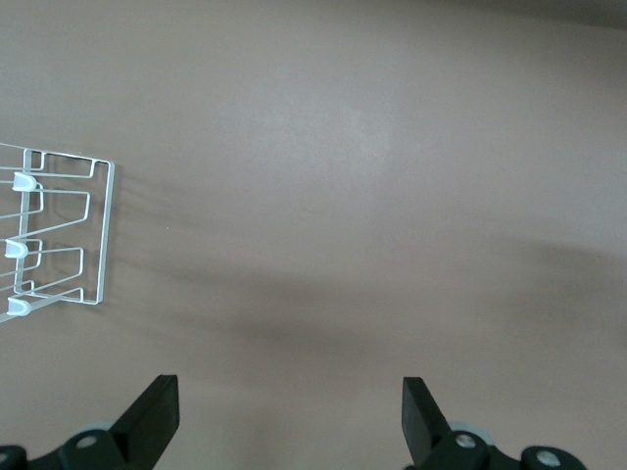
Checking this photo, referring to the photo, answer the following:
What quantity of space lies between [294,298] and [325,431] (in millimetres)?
233

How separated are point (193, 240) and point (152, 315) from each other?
0.466ft

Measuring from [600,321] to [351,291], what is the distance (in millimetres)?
400

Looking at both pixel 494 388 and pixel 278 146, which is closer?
pixel 278 146

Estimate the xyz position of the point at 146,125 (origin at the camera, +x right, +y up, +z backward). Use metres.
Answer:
(-0.259, 0.173, -0.574)

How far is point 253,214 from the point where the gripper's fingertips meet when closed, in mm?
445

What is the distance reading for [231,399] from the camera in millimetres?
624

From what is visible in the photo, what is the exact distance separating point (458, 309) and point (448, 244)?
107 mm

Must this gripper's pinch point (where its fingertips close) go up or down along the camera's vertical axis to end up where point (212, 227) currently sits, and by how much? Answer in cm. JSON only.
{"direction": "up", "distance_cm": 8.0}

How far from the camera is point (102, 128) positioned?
1.888 ft

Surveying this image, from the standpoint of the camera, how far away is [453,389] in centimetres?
61.7

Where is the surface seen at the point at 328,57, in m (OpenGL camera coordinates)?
(0.018, 0.270, -0.560)

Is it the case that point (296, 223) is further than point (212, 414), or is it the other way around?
point (212, 414)

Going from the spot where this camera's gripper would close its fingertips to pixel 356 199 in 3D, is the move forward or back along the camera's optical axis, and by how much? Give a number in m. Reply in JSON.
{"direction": "forward", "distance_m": 0.420}

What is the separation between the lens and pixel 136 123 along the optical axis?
1.884ft

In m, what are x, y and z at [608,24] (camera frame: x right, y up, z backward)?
(0.424, 0.311, -0.549)

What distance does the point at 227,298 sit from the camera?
60.4 cm

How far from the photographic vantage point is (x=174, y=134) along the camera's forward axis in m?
0.576

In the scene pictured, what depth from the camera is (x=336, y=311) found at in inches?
23.81

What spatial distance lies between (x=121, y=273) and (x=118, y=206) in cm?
10.7

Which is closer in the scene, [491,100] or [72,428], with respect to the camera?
[491,100]

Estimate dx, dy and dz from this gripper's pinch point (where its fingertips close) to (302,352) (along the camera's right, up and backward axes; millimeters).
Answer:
(-13, -122, -449)

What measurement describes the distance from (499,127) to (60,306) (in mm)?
745

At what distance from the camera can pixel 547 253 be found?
23.23 inches

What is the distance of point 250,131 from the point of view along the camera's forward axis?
57.4 cm
